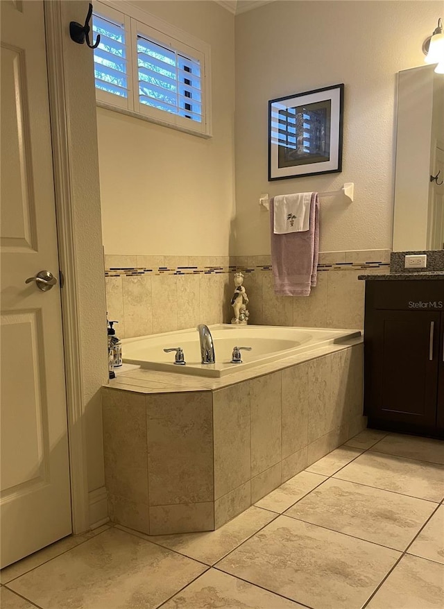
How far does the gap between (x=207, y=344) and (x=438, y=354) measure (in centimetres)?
122

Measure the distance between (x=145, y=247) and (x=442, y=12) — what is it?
2.17 meters

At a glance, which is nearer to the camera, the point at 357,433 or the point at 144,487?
the point at 144,487

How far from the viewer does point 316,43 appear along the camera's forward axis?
127 inches

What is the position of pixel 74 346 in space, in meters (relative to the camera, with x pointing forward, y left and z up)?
(1.69, 0.51, -0.15)

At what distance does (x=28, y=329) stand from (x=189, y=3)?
260 cm

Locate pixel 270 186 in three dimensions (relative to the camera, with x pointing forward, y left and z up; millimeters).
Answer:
(3500, -354, 850)

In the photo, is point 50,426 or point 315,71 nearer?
point 50,426

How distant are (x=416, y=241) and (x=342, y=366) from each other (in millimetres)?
961

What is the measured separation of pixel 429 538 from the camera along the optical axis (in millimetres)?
1627

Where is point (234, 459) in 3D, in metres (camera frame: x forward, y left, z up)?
(1.79, -0.04, -0.57)

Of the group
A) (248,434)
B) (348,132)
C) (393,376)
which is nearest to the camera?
(248,434)

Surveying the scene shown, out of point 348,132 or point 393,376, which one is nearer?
point 393,376

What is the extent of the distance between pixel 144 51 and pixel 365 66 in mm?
1373

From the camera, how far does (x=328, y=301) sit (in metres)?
3.26

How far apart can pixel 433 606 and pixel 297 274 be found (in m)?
2.24

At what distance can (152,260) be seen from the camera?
2.95 m

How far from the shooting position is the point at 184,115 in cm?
313

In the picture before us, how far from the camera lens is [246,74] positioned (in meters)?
3.55

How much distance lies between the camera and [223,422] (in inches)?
68.1

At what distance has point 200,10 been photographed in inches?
128

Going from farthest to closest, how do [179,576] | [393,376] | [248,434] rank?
[393,376] > [248,434] > [179,576]

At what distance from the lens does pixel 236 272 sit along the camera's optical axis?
143 inches
